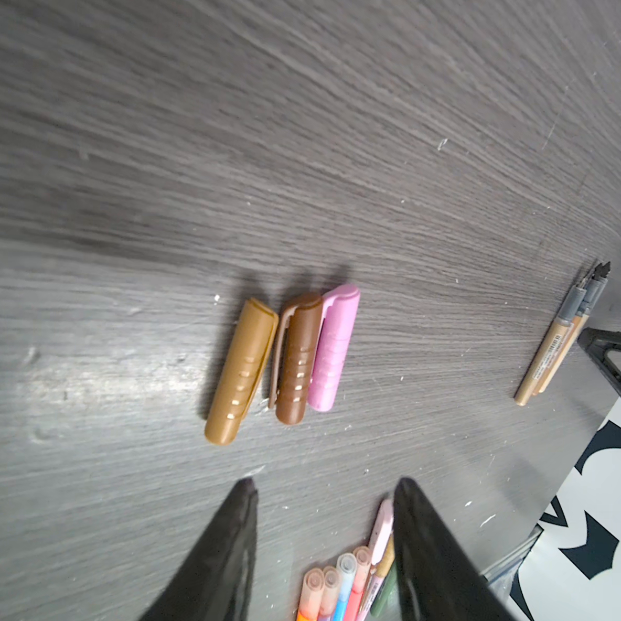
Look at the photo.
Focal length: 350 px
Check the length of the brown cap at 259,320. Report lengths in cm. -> 5.8
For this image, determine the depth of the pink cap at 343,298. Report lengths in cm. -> 14.7
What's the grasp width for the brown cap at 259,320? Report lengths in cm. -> 1.5
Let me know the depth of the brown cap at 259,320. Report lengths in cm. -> 12.7
